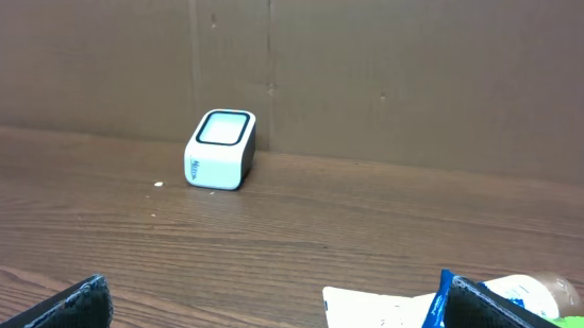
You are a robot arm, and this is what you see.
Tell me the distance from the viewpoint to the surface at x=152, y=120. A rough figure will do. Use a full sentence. From where the picture was taken, the surface at x=152, y=120 is about 0.68 m away.
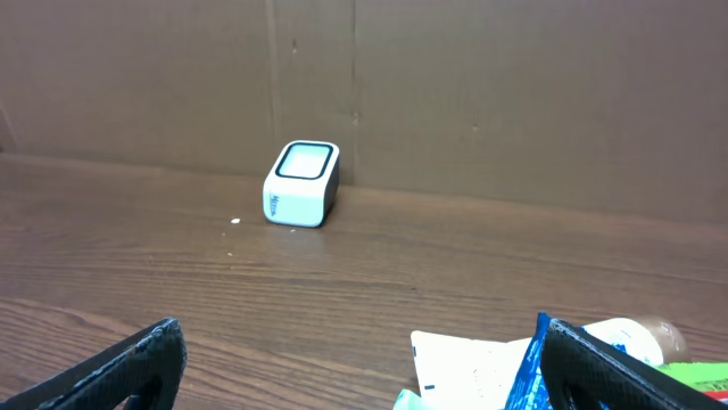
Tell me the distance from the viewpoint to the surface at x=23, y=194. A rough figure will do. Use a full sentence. From where the picture was taken, the surface at x=23, y=194 is about 0.62 m away.
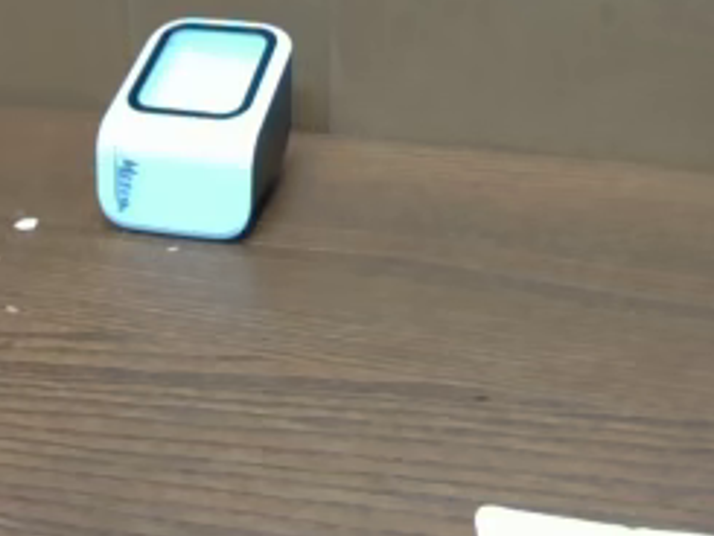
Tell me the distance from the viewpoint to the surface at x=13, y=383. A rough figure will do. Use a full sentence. From where the picture was taken, the surface at x=13, y=383 is about 0.41 m away.
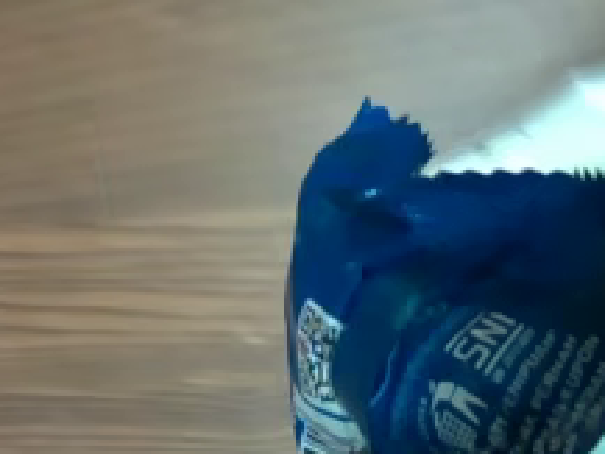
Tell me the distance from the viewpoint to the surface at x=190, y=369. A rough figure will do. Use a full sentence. From where the picture was taken, the surface at x=190, y=369 is about 0.39 m away.
